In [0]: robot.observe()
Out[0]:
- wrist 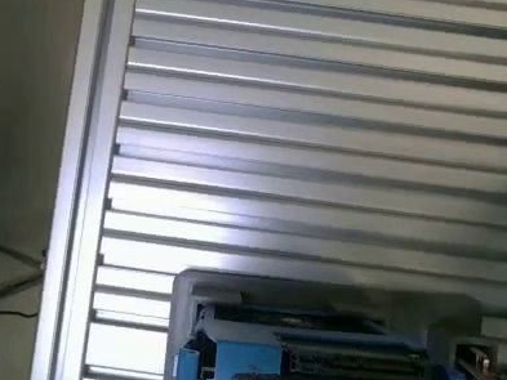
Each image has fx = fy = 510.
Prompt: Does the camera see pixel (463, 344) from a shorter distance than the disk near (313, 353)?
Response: No

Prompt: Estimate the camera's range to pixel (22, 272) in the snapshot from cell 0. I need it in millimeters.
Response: About 1185mm

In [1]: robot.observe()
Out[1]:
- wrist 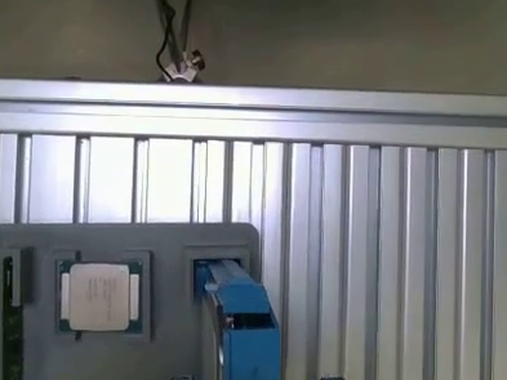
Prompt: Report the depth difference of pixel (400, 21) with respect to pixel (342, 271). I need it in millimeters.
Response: About 928mm

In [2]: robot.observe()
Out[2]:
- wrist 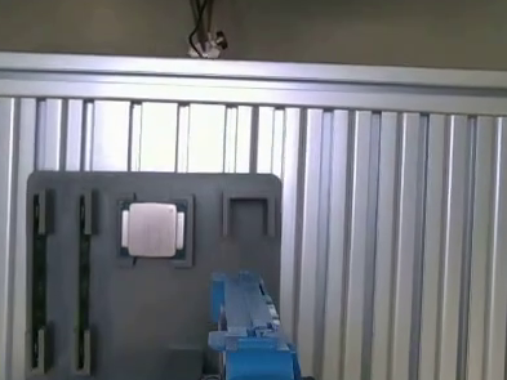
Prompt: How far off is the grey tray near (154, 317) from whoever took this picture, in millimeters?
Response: About 403mm

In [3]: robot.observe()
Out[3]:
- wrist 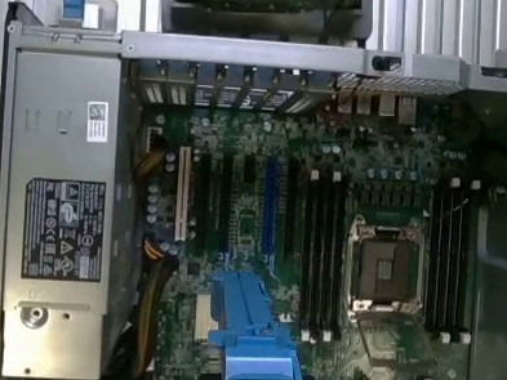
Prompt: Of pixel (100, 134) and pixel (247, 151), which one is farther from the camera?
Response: Pixel (247, 151)

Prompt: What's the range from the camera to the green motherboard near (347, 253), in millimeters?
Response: About 492mm

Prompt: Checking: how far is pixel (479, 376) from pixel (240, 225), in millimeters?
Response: About 271mm

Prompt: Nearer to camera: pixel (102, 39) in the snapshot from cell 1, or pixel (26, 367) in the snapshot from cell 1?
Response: Pixel (26, 367) in the snapshot from cell 1

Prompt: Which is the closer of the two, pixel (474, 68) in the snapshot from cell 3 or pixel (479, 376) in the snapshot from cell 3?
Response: Pixel (474, 68) in the snapshot from cell 3

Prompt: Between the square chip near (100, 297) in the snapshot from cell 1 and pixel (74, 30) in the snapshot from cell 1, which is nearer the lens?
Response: The square chip near (100, 297) in the snapshot from cell 1

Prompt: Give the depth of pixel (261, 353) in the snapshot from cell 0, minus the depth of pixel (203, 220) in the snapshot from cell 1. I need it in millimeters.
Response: -140mm

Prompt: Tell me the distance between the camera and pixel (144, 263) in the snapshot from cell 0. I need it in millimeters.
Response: About 357mm

